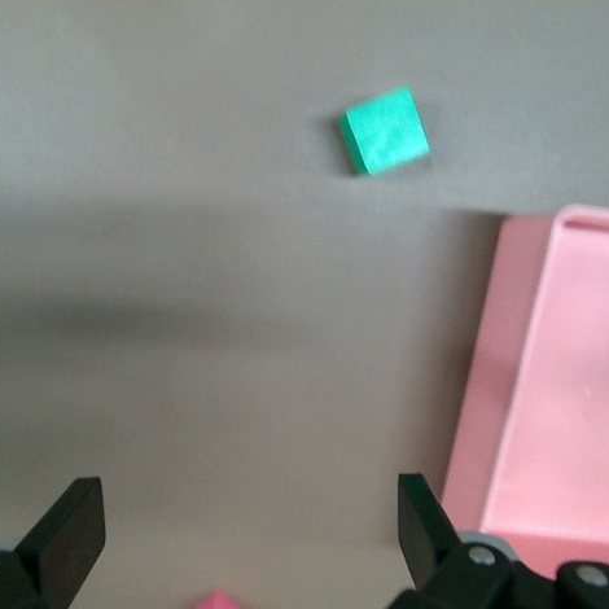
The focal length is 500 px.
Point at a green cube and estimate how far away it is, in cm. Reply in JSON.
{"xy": [382, 132], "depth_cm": 35.9}
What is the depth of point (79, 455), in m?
0.471
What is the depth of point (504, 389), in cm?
36.9
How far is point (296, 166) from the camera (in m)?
0.415
